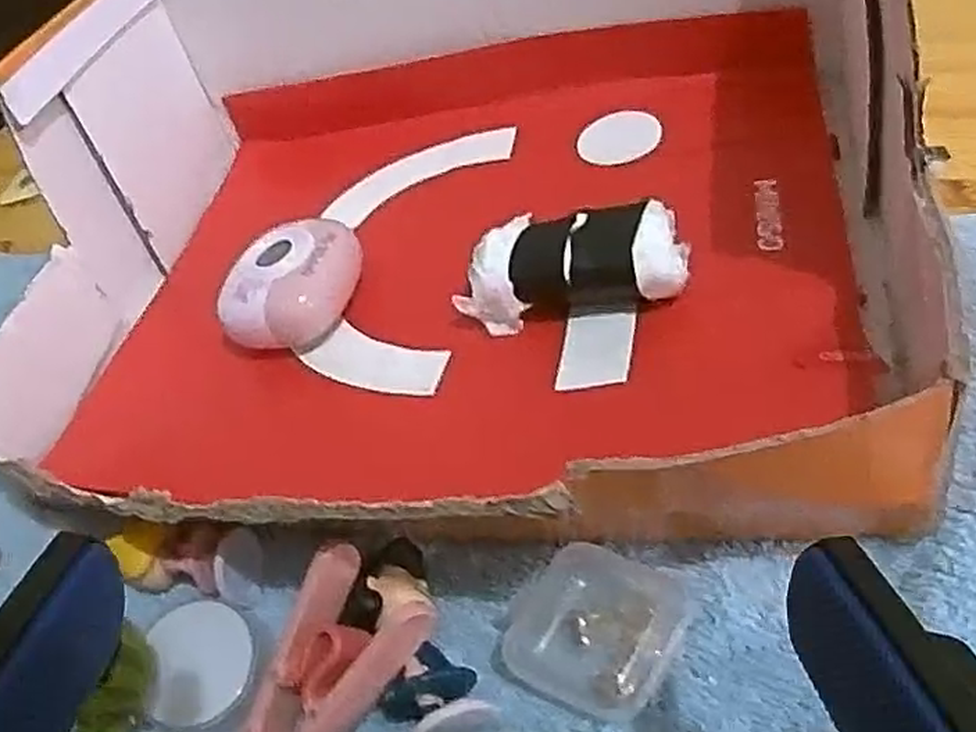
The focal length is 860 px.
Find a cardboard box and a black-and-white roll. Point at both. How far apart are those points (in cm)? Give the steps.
Cardboard box: at (399, 54), depth ≈ 34.3 cm
Black-and-white roll: at (599, 254), depth ≈ 23.2 cm
Difference in the image plane ≈ 10.9 cm
Depth difference = 34.3 - 23.2 = 11.1 cm
Distance = √(difference in the image plane² + depth difference²) = √(10.9² + 11.1²) = 15.6 cm
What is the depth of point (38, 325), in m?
0.274
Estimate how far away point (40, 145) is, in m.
0.278
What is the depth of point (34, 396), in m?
0.268
